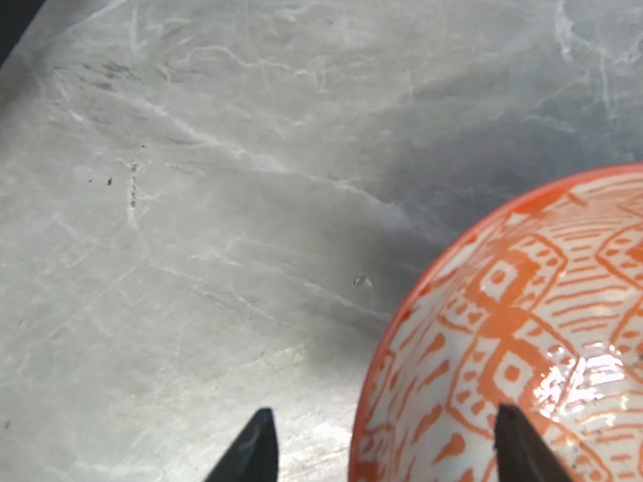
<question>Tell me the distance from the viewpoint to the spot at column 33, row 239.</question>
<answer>Around 0.156 m.</answer>
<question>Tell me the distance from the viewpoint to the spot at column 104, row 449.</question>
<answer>Around 0.160 m.</answer>
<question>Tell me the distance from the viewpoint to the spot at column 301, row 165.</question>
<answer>Around 0.138 m.</answer>
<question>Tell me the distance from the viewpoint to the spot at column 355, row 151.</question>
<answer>Around 0.135 m.</answer>
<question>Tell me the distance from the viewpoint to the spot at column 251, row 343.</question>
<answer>Around 0.148 m.</answer>
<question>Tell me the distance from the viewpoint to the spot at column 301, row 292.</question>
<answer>Around 0.143 m.</answer>
